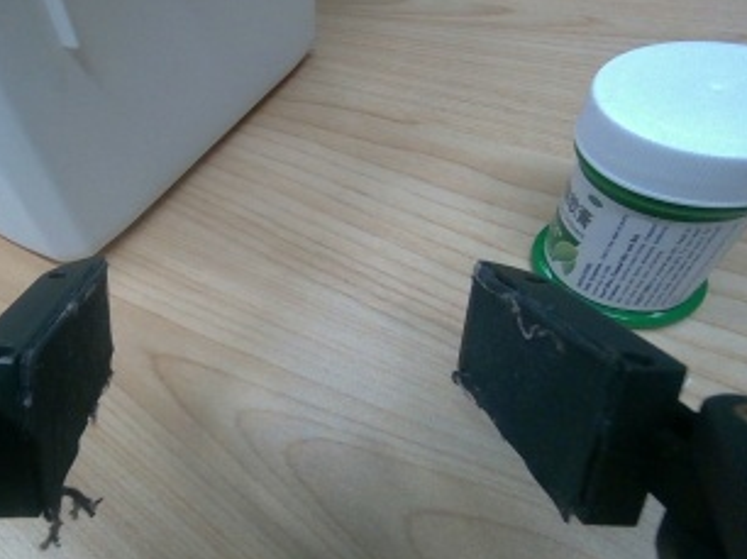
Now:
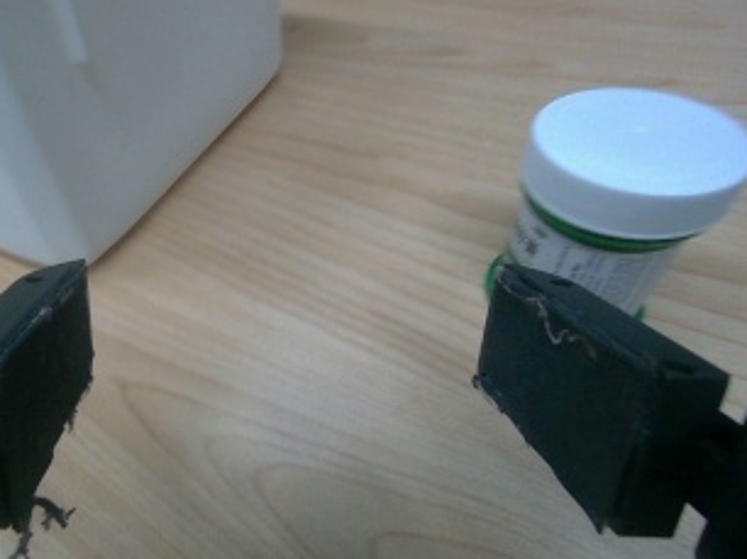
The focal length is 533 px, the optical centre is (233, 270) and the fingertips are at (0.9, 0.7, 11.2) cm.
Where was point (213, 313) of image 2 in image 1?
[244, 285]
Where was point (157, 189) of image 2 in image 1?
[186, 158]
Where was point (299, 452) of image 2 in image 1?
[332, 427]
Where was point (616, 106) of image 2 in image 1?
[688, 61]
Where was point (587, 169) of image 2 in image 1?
[652, 131]
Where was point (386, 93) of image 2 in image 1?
[427, 57]
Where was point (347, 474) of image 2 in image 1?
[382, 450]
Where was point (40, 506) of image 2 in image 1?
[68, 496]
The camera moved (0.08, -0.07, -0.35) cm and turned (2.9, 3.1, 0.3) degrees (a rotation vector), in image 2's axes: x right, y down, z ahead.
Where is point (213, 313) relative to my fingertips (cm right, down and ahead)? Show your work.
In image 1: (244, 285)
Lens distortion: small
Corrected for the turn = (244, 285) rotated by (-2.9, -3.1, -0.3) degrees = (215, 312)
Shift in x = 215 - 213 = 2 px, too small to triangulate
Depth by eye ≈ 16.6 cm
Right of the camera = (x - centre x) · depth / focal length = (213 - 233) · 16.6 / 533 = -0.6 cm
Down from the camera = (y - centre y) · depth / focal length = (313 - 270) · 16.6 / 533 = 1.3 cm
From the fingertips = (right, down, depth) - fingertips = (-0.6, 1.3, 16.6) - (0.9, 0.7, 11.2) = (-1.5, 0.6, 5.4) cm
Is that point where the fingertips would close? no
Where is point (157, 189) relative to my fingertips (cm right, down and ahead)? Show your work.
In image 1: (186, 158)
Lens distortion: small
Corrected for the turn = (186, 158) rotated by (-2.9, -3.1, -0.3) degrees = (157, 186)
Shift in y = 186 - 189 = -3 px, too small to triangulate
Depth by eye ≈ 19.7 cm
Right of the camera = (x - centre x) · depth / focal length = (157 - 233) · 19.7 / 533 = -2.8 cm
Down from the camera = (y - centre y) · depth / focal length = (189 - 270) · 19.7 / 533 = -3.0 cm
From the fingertips = (right, down, depth) - fingertips = (-2.8, -3.0, 19.7) - (0.9, 0.7, 11.2) = (-3.7, -3.7, 8.5) cm
Is that point where the fingertips would close? no
